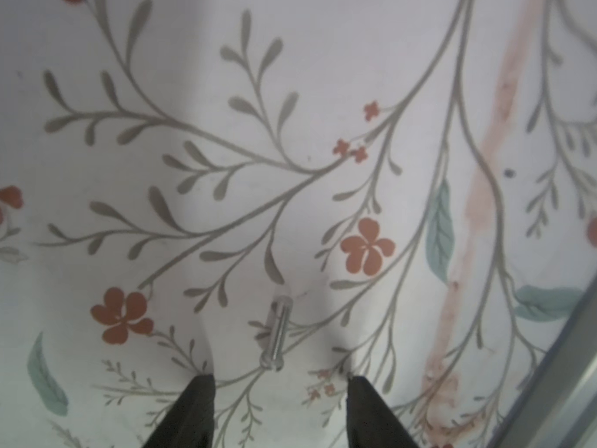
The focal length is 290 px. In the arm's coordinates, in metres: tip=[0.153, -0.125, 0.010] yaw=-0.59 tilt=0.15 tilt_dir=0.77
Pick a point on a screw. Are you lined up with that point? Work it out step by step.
Screw: at (283, 303)
Going straight down, the gripper lands at: (279, 379)
Error right in the image ≈ 0.001 m
Error up in the image ≈ 0.029 m
Image right, in the arm's axes = (cos(yaw), sin(yaw)) = (cos(-0.59), sin(-0.59)) = (0.831, -0.556)
Image up, in the arm's axes = (-sin(yaw), cos(yaw)) = (0.556, 0.831)
Move = error right × image right + error up × image up = 0.001 × (0.831, -0.556) + 0.029 × (0.556, 0.831) = (0.017, 0.024) m
New position = tip + move = (0.153, -0.125) + (0.017, 0.024) = (0.170, -0.101) m
Distance to move = √(0.017² + 0.024²) = 0.029 m
Lined up (within 0.02 m)? 0.029 ≥ 0.02, so no
